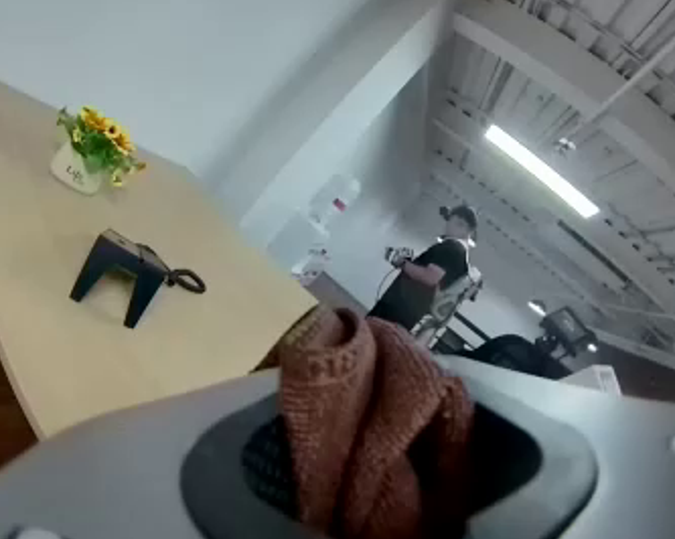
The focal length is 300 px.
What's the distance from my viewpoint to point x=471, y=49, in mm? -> 2201 millimetres
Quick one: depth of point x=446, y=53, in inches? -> 97.2 inches
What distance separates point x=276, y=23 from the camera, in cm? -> 107.0 centimetres
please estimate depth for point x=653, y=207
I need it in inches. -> 81.2 inches
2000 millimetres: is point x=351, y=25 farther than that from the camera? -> no
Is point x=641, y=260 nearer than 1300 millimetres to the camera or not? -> no
